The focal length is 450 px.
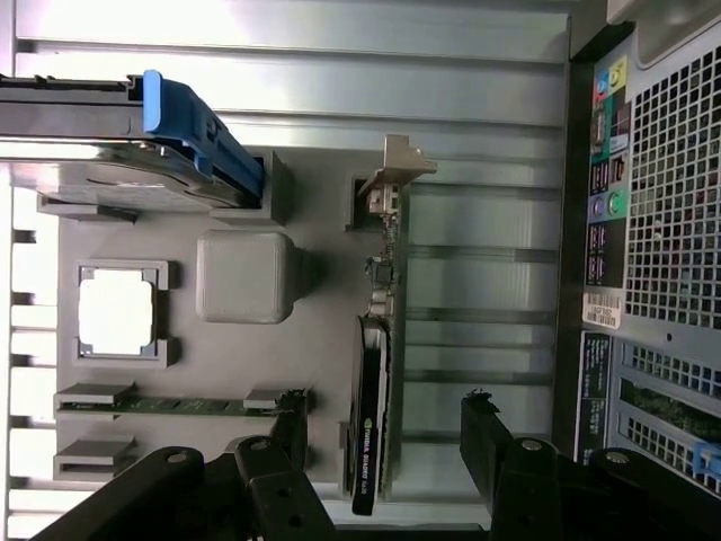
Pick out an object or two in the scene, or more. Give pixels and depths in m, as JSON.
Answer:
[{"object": "plain grey block", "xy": [242, 276], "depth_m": 0.136}]

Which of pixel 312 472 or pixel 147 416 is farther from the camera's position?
pixel 312 472

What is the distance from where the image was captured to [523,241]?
28.1 cm

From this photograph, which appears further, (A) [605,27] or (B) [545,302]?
(B) [545,302]

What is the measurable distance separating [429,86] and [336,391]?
0.660 feet

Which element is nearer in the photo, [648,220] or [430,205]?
[648,220]

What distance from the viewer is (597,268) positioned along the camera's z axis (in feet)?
0.831

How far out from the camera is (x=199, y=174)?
158 mm

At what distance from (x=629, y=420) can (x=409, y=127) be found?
21.6cm

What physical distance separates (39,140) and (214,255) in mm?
59

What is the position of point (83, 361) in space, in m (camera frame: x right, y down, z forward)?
(-0.165, 0.051, 0.263)

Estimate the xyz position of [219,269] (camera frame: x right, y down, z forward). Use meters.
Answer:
(-0.043, -0.002, 0.136)

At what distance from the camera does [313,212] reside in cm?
27.7

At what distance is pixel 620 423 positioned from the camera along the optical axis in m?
0.257

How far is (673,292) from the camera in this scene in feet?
0.632

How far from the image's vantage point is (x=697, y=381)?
0.191m

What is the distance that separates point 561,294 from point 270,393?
18.5cm

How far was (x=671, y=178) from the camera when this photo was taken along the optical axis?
20.0cm
